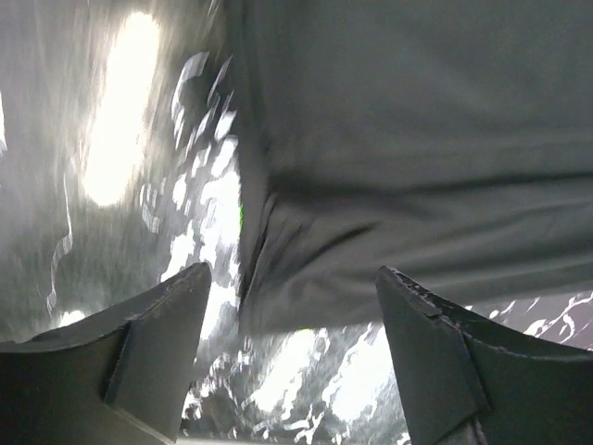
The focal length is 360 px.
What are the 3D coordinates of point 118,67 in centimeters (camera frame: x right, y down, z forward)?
(-8.1, -7.1, 16.0)

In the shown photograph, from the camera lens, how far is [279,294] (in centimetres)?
24.6

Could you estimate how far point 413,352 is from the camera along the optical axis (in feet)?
0.350

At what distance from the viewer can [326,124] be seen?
19.2 cm

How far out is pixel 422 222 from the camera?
9.31 inches

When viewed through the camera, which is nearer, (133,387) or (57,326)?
(133,387)

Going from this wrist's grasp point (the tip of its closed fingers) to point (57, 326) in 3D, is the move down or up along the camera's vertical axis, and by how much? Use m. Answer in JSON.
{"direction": "down", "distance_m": 0.044}

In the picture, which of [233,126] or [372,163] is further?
[372,163]

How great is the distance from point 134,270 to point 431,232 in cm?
19.1

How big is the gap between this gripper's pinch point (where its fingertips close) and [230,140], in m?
0.081

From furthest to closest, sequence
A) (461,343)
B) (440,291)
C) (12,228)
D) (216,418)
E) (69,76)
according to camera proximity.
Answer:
(216,418)
(440,291)
(12,228)
(69,76)
(461,343)

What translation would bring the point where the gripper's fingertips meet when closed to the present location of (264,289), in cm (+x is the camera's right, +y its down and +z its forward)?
(-2.0, 2.3, 9.3)

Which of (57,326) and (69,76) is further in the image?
(57,326)

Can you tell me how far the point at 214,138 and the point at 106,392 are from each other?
0.139 meters

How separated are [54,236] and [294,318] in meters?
0.158

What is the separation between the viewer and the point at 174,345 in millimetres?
108

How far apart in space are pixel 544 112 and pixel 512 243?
0.095 metres

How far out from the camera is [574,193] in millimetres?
248

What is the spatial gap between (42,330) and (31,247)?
0.063m

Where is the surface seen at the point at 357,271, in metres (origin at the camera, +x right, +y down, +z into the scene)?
(0.041, 0.031, 0.248)

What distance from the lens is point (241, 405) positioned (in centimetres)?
30.2

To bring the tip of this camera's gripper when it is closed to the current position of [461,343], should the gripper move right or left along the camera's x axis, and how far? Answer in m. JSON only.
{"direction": "right", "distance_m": 0.037}

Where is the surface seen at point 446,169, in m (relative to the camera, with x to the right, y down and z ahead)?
(0.090, -0.035, 0.219)

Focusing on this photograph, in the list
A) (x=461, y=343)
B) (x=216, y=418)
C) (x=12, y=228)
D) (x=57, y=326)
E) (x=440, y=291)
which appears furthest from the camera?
(x=216, y=418)

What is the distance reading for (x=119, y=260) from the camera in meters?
0.210

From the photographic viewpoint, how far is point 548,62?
0.197m

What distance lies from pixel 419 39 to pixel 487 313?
0.751ft
